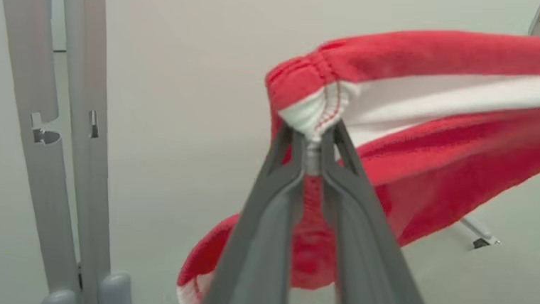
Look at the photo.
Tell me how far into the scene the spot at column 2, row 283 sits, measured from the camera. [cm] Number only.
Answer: 45.7
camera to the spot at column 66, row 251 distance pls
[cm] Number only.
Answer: 47.7
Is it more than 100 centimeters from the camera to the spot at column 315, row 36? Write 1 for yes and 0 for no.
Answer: 0
